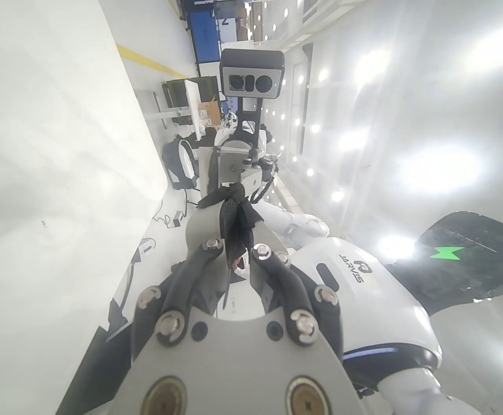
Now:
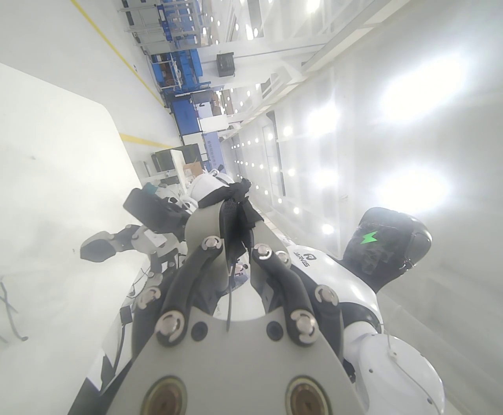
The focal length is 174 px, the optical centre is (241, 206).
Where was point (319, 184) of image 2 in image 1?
[343, 146]
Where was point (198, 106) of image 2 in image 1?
[220, 23]
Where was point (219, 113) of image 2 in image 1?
[245, 38]
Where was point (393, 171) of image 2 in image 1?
[436, 146]
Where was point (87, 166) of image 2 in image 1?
[60, 90]
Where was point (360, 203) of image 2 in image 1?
[381, 175]
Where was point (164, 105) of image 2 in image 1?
[180, 15]
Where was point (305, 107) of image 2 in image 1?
[355, 43]
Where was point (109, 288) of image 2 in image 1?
[104, 266]
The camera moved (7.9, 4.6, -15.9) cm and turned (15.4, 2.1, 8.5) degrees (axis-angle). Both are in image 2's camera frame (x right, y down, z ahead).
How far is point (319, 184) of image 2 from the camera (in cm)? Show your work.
In image 1: (343, 146)
Lens distortion: small
With the camera's turn undone = (343, 146) rotated by (-15.4, -2.1, -8.5) degrees = (323, 183)
Shift in x = 323 - 319 = 4 px, too small to triangulate
Estimated depth: about 557.9 cm
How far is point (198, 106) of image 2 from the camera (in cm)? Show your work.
In image 1: (220, 23)
Lens distortion: small
With the camera's turn undone = (220, 23) rotated by (-15.4, -2.1, -8.5) degrees = (199, 105)
Shift in x = 199 - 198 = 1 px, too small to triangulate
Estimated depth: about 648.4 cm
